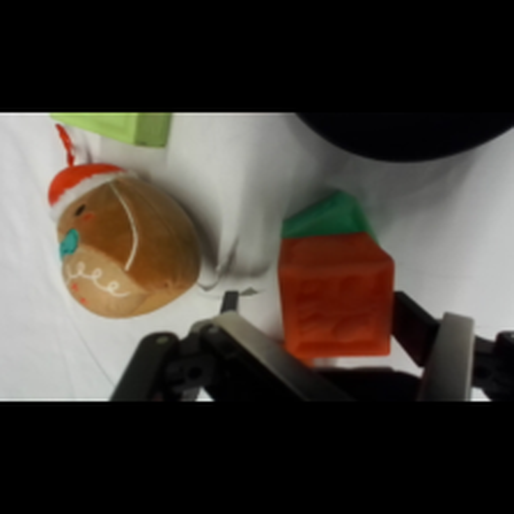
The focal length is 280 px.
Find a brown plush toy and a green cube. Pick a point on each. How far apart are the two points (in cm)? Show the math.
Brown plush toy: pixel (129, 248), depth: about 16.3 cm
Green cube: pixel (141, 129), depth: about 17.9 cm
Offset in the image plane: about 7.8 cm
Depth offset = 17.9 - 16.3 = 1.6 cm
Straight-line distance = sqrt(offset in the image plane^2 + depth offset^2) = sqrt(7.8^2 + 1.6^2) = 8.0 cm
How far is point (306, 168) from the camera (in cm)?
21.8
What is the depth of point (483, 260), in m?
0.228
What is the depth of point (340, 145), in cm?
15.6
